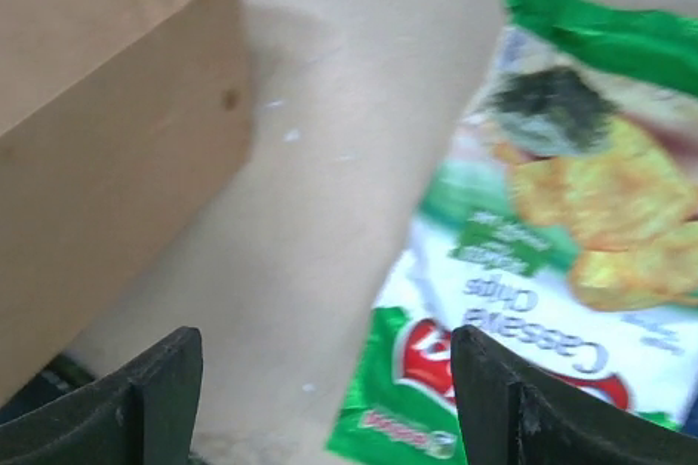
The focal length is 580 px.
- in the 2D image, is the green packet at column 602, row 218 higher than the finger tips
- yes
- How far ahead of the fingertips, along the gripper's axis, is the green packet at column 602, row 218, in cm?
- about 12.4 centimetres
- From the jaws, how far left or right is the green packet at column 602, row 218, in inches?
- 5.5 inches to the right
